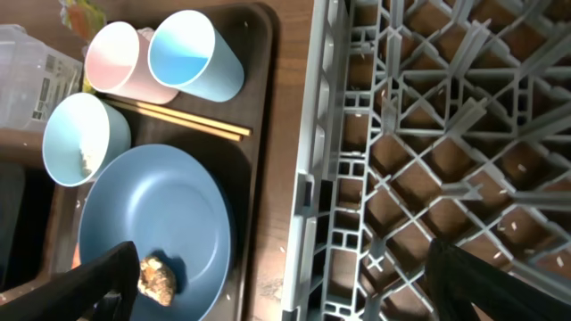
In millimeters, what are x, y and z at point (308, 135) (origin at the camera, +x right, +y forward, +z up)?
(18, 206, 17)

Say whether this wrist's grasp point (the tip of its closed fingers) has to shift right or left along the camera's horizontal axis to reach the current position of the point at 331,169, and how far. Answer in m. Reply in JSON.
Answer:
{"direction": "right", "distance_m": 0.044}

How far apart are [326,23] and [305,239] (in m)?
0.162

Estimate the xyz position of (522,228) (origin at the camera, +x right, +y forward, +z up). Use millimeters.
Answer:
(197, 236, -58)

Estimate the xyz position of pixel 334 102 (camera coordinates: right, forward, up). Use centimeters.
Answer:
(4.4, 25.0, 4.9)

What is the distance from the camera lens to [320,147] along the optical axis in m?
0.239

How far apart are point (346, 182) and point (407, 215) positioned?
6.4 cm

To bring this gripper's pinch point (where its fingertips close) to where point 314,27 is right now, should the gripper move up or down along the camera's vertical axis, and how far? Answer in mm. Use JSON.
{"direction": "up", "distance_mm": 133}

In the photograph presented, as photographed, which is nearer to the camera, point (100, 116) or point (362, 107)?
point (362, 107)

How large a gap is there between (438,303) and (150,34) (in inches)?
16.64

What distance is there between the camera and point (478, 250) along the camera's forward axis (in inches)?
9.66

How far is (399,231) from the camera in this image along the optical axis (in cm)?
26.8

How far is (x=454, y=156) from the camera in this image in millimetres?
260

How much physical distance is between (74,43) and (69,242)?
311mm

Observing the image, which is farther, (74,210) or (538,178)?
(74,210)

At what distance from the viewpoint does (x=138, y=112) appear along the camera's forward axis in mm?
391

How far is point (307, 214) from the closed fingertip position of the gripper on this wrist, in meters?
0.117

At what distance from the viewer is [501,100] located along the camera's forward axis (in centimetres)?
24.3

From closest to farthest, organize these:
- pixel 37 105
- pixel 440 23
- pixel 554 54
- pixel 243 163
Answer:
pixel 554 54, pixel 440 23, pixel 243 163, pixel 37 105

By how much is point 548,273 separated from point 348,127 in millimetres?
190

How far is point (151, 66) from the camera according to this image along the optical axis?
280 mm

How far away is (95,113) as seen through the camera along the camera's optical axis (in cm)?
39.7

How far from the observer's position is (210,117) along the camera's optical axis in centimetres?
35.3

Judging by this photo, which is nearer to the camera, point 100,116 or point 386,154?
point 386,154

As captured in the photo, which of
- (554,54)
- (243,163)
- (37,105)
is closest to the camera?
(554,54)

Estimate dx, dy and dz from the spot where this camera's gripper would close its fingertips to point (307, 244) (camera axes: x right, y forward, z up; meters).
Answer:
(0.018, 0.119, -0.029)

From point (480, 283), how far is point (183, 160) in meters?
0.298
